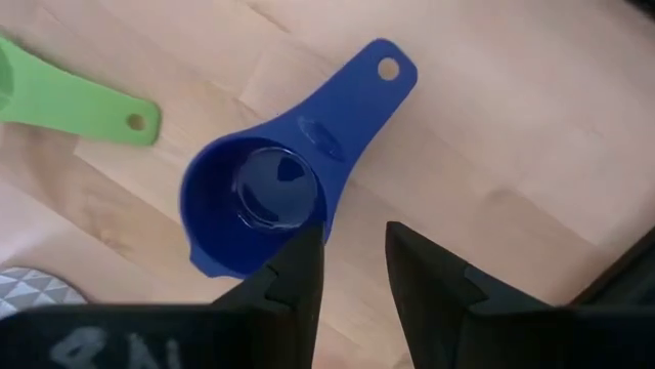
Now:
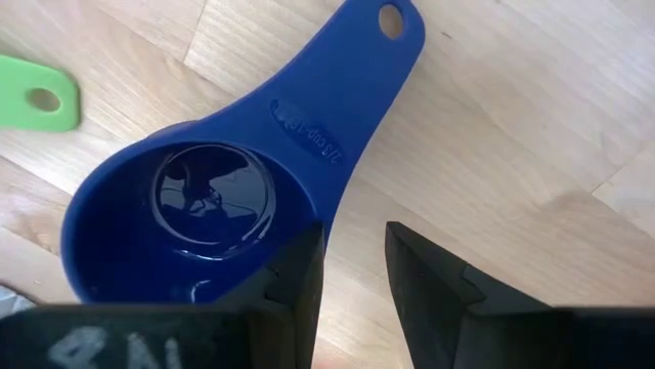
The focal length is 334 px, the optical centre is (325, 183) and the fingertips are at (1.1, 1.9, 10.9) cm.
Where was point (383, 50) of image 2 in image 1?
[380, 87]
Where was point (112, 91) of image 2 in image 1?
[182, 118]
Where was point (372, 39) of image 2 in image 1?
[372, 79]
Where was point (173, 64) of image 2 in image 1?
[231, 100]
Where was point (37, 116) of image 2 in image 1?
[130, 133]
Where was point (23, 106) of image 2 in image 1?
[122, 125]
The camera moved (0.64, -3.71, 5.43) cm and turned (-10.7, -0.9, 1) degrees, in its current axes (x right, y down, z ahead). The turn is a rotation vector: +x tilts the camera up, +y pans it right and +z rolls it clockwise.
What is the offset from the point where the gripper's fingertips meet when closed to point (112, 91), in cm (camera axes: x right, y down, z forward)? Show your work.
In image 1: (182, 118)
Lens distortion: small
With the camera's turn undone = (182, 118) rotated by (10.7, 0.9, -1) degrees = (179, 53)
Parallax in x = 179 - 112 = 67 px
Pixels from centre = 179 - 325 = -146 px
Depth = (focal length * move right - pixels from centre * move ahead) / parallax = (334 * 0.64 - (-146) * 5.43) / 67 = (213.76 - (-792.78)) / 67 = 1006.54 / 67 = 15.0 cm
Right of the camera: about -9.7 cm
Down from the camera: about -4.2 cm
From the fingertips = (right, down, depth) - fingertips = (-9.7, -4.2, 15.0) - (1.1, 1.9, 10.9) = (-10.8, -6.1, 4.1) cm
Between the fingers? no
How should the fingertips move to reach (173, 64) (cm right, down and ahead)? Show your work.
In image 1: (231, 100)
Lens distortion: small
With the camera's turn undone = (231, 100) rotated by (10.7, 0.9, -1) degrees = (228, 32)
Parallax in x = 228 - 173 = 55 px
Pixels from centre = 228 - 325 = -97 px
Depth = (focal length * move right - pixels from centre * move ahead) / parallax = (334 * 0.64 - (-97) * 5.43) / 55 = (213.76 - (-526.71)) / 55 = 740.47 / 55 = 13.5 cm
Right of the camera = (x - centre x) * depth / focal length = (173 - 325) * 13.5 / 334 = -6.1 cm
Down from the camera = (y - centre y) * depth / focal length = (64 - 183) * 13.5 / 334 = -4.8 cm
From the fingertips = (right, down, depth) - fingertips = (-6.1, -4.8, 13.5) - (1.1, 1.9, 10.9) = (-7.2, -6.7, 2.6) cm
Between the fingers? no
